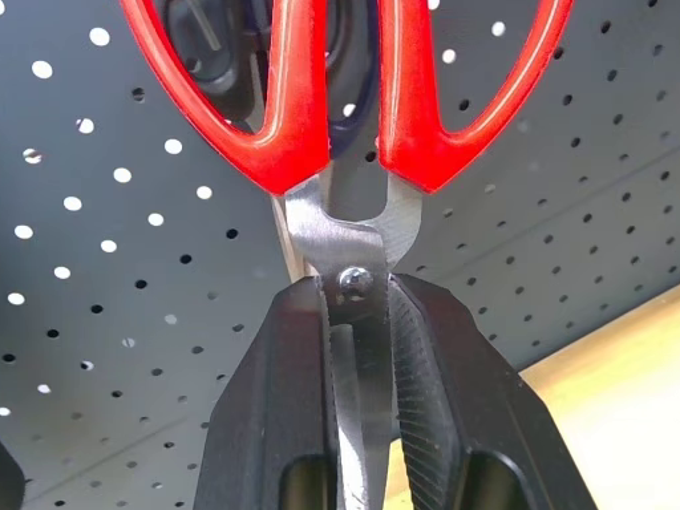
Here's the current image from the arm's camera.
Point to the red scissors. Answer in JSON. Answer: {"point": [405, 56]}
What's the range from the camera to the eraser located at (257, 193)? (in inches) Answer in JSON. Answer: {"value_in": null}
